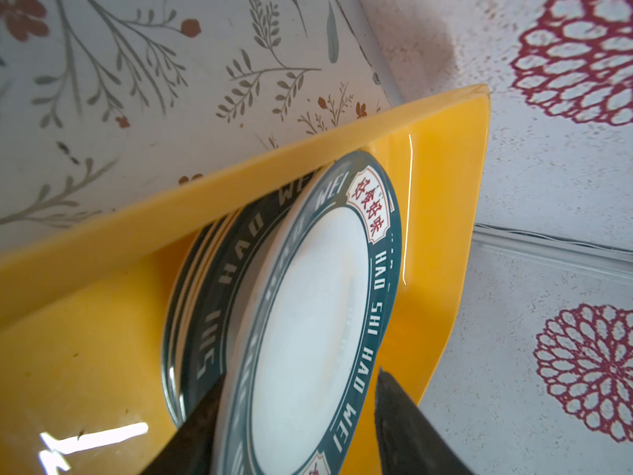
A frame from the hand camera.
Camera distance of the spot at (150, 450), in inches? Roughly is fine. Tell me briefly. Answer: The spot at (150, 450) appears at a camera distance of 5in.
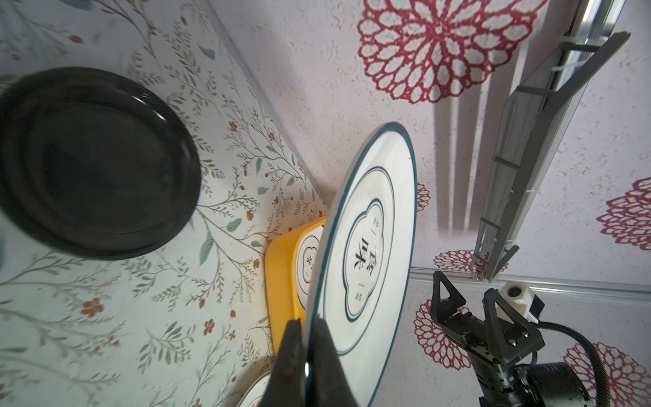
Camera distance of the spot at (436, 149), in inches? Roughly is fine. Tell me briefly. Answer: The spot at (436, 149) appears at a camera distance of 18in.
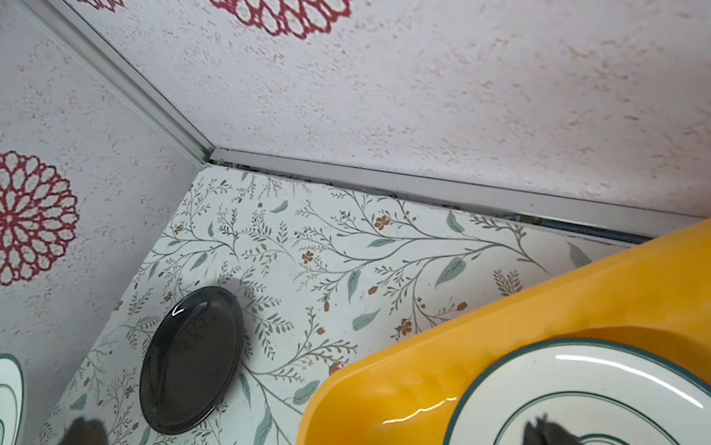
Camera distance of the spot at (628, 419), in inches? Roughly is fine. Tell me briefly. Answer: The spot at (628, 419) appears at a camera distance of 11in.
